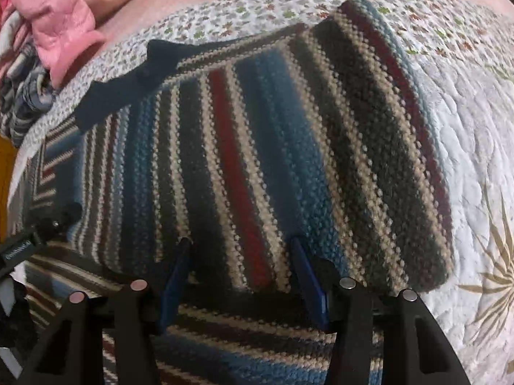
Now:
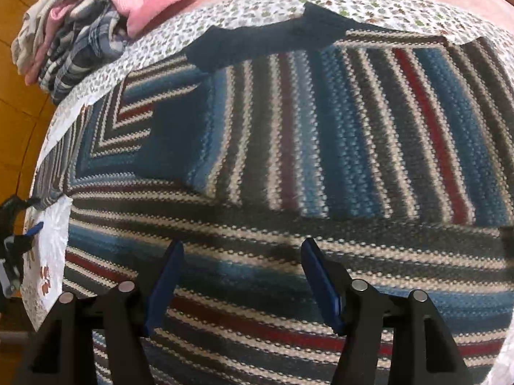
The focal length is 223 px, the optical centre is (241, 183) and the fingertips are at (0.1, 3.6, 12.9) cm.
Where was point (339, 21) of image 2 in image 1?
[176, 52]
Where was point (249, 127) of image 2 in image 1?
[91, 193]
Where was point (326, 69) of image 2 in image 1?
[138, 124]
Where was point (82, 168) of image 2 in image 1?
[25, 219]
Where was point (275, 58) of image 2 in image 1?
[109, 121]
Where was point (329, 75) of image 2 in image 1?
[138, 131]
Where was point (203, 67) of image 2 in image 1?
[82, 129]
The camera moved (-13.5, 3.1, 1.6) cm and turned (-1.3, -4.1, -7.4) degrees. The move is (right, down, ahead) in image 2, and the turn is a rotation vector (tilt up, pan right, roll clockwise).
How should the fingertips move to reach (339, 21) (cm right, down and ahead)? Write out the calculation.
Same point in image 1: (176, 52)
Lens distortion: too large to triangulate
Depth ≈ 16.7 cm
Right of the camera ≈ 10.0 cm
Down from the camera ≈ -16.6 cm
From the fingertips = (right, down, depth) - fingertips = (10.0, -16.6, 16.7) - (0.1, 3.6, 12.9) = (9.9, -20.2, 3.8) cm
Between the fingers? no
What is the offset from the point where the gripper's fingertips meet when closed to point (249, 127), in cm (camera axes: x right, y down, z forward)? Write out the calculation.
Same point in image 1: (91, 193)
Lens distortion: too large to triangulate
Depth ≈ 16.9 cm
Right of the camera = (x - centre x) × depth / focal length = (249 - 241) × 16.9 / 223 = 0.6 cm
Down from the camera = (y - centre y) × depth / focal length = (127 - 183) × 16.9 / 223 = -4.2 cm
From the fingertips = (right, down, depth) - fingertips = (0.6, -4.2, 16.9) - (0.1, 3.6, 12.9) = (0.5, -7.8, 4.0) cm
Between the fingers? no
